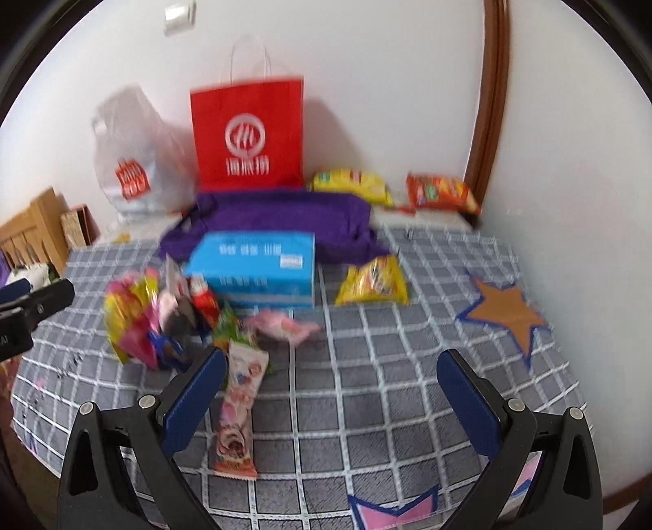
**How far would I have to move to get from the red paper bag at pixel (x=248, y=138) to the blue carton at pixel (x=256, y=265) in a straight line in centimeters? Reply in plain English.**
The Euclidean distance from the red paper bag at pixel (x=248, y=138) to the blue carton at pixel (x=256, y=265) measures 31 centimetres.

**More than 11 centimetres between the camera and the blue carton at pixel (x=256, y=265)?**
Yes.

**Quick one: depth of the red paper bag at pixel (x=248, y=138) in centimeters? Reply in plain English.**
The red paper bag at pixel (x=248, y=138) lies at roughly 42 centimetres from the camera.

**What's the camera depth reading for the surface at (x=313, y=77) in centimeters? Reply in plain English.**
Looking through the camera, the surface at (x=313, y=77) is about 42 centimetres away.

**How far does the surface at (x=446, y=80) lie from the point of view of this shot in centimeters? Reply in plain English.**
In camera coordinates, the surface at (x=446, y=80) has a depth of 41 centimetres.

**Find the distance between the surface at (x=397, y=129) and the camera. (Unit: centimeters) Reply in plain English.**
From the lens, the surface at (x=397, y=129) is about 51 centimetres away.

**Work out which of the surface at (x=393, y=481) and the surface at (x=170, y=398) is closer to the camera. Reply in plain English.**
Of the surface at (x=170, y=398) and the surface at (x=393, y=481), the one nearer the lens is the surface at (x=170, y=398).

